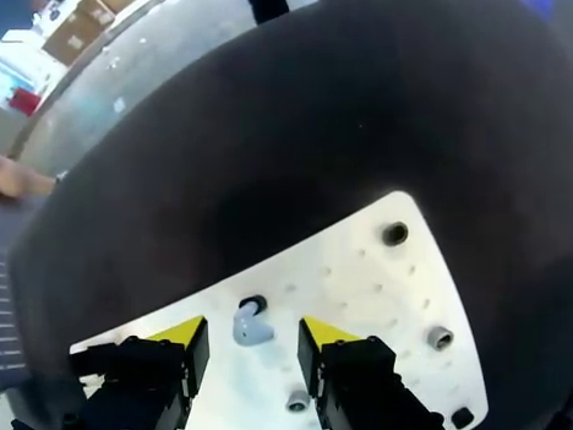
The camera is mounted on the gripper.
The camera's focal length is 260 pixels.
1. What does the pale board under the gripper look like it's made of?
It looks like smooth white plastic.
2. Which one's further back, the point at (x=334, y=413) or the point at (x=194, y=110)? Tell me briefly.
Probably the point at (x=194, y=110).
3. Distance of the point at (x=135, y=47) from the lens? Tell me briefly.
Close to 1492 millimeters.
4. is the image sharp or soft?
Soft, a bit blurry
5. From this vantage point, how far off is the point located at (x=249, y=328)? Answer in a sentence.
That's 97 millimeters.
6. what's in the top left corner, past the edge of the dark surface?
Brown cardboard boxes
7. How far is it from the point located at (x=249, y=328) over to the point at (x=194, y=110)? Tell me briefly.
Roughly 160 millimeters.
